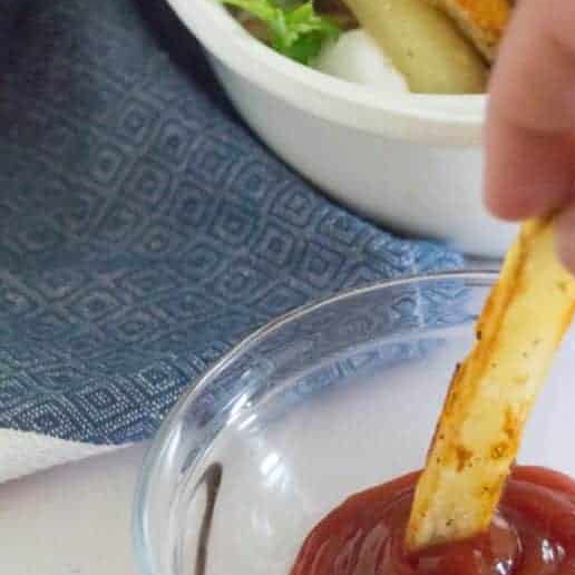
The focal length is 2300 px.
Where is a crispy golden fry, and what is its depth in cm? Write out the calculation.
Pixel: (493, 392)
Endpoints: (431, 545), (553, 228)
Apparent size = √((553 - 431)² + (545 - 228)²) = 340 px
Actual size ≈ 5.4 cm
Distance = focal length × actual size / apparent size = 2300 × 5.4 / 340 = 36.5 cm
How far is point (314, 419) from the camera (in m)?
0.42
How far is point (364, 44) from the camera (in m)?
0.47
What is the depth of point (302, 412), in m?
0.42
